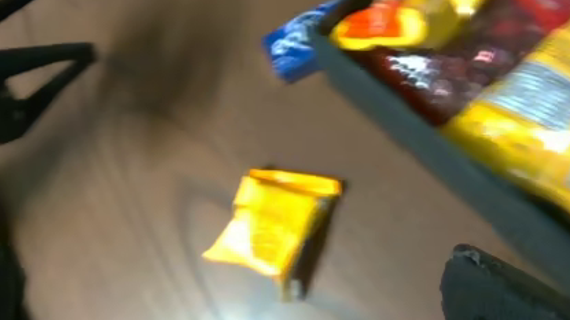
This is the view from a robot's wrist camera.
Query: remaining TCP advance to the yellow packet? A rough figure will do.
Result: around 15 cm
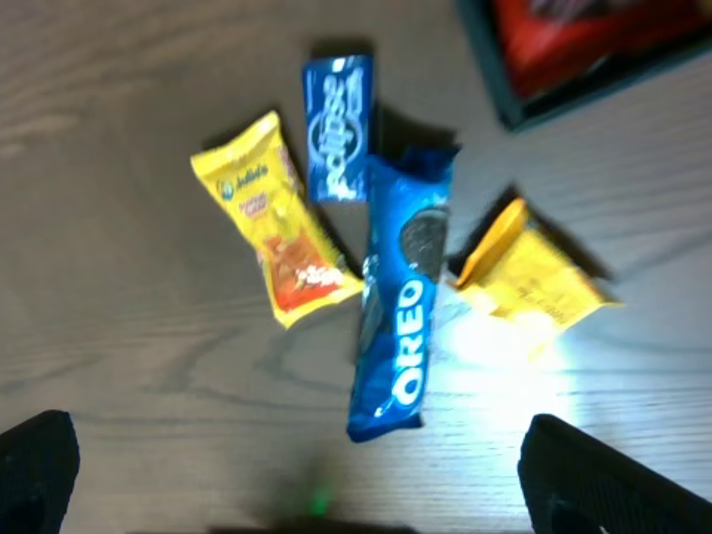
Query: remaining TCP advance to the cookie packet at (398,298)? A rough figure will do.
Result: around 16 cm
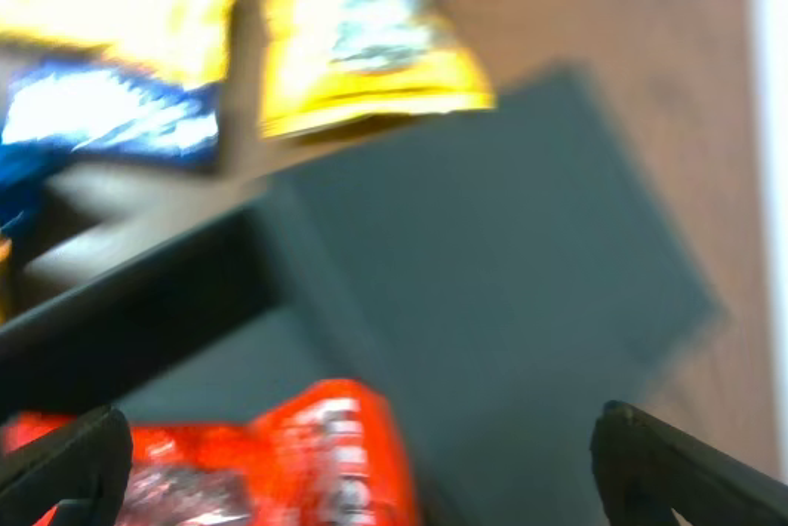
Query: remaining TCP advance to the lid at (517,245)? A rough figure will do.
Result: around 19 cm
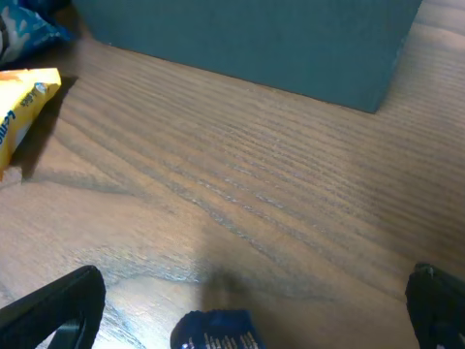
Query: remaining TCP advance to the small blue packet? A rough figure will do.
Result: around 1 cm
